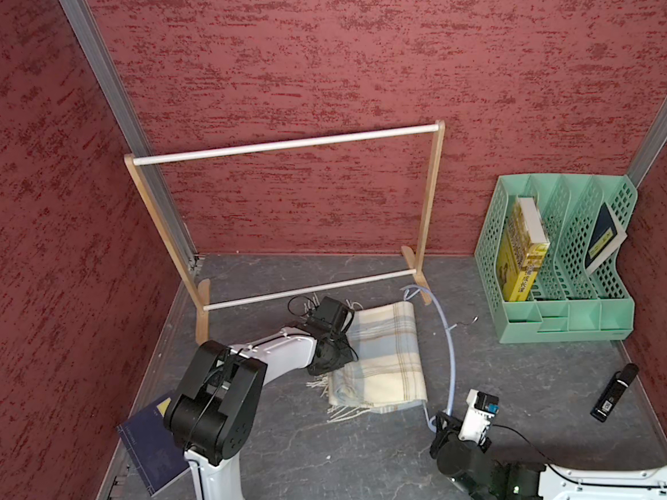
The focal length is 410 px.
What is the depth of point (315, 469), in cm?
85.1
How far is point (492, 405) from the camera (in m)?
0.716
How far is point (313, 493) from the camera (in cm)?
82.0
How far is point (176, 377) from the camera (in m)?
0.982
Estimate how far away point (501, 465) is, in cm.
64.3
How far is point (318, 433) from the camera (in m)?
0.898
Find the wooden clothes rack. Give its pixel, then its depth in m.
(205, 308), 1.087 m
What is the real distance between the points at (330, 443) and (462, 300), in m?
0.517
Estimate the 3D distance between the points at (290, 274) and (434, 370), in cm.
49.6
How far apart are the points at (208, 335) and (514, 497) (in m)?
0.785
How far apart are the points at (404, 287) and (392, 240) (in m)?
0.230
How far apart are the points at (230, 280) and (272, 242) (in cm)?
16.8
